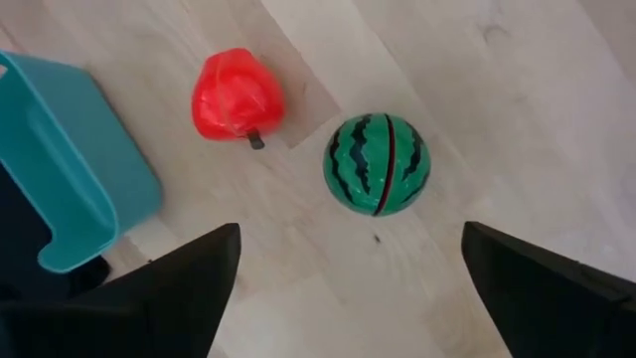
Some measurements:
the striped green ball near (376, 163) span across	5.6 centimetres
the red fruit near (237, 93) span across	5.5 centimetres
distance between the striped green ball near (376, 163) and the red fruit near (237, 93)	8.9 centimetres
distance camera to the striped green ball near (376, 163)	16.6 centimetres
